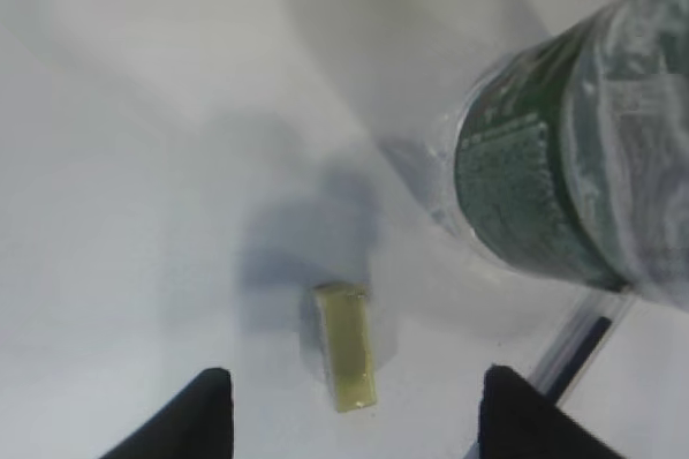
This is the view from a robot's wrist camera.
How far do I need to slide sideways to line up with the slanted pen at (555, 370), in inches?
right: 2.5 in
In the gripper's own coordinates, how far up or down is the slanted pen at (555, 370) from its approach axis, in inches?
down: 0.9 in
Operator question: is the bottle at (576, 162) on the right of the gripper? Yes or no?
yes
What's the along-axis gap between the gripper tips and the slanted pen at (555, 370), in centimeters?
5.3 cm
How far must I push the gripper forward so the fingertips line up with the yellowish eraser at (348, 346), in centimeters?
3.0 cm
